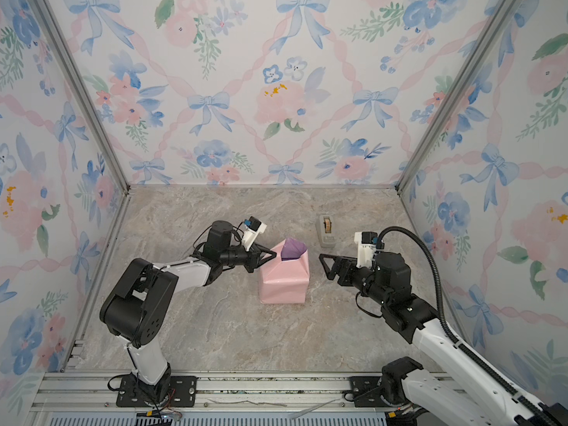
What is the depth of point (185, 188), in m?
1.245
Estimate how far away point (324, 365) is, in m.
0.803
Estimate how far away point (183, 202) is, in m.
1.193
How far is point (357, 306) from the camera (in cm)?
70.8
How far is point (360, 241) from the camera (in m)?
0.727
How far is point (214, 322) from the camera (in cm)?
87.9
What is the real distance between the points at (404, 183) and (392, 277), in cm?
79.6
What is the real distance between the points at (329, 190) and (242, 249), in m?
0.604
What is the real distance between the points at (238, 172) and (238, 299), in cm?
55.0
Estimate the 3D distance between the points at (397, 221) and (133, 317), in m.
1.028
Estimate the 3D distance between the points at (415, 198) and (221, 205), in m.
0.811
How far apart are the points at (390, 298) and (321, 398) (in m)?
0.351
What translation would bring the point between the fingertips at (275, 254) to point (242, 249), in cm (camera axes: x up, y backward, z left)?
2.2, 6.2, 9.9
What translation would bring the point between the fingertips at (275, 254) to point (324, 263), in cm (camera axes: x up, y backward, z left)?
-0.8, 10.9, -11.9
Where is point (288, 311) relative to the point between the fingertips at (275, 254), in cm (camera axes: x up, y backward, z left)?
-18.0, -2.8, -4.4
